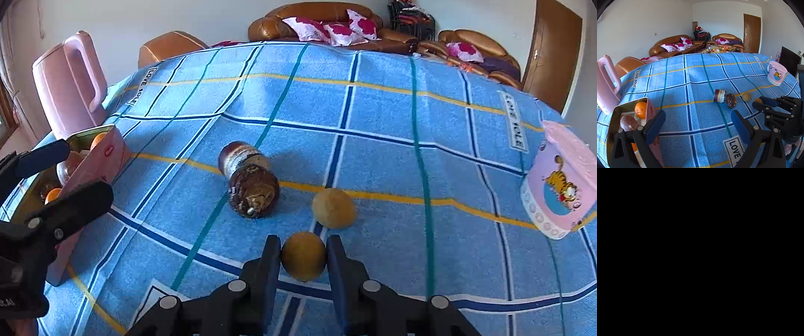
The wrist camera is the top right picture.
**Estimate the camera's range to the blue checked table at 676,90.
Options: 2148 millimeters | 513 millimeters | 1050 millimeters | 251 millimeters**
251 millimeters

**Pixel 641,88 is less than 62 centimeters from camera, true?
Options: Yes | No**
Yes

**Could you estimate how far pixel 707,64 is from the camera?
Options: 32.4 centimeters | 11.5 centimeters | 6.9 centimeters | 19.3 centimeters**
32.4 centimeters

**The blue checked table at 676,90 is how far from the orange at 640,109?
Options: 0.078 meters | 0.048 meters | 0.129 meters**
0.129 meters

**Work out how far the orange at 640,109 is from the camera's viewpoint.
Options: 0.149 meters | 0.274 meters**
0.149 meters

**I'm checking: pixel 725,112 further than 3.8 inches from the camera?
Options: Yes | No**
Yes

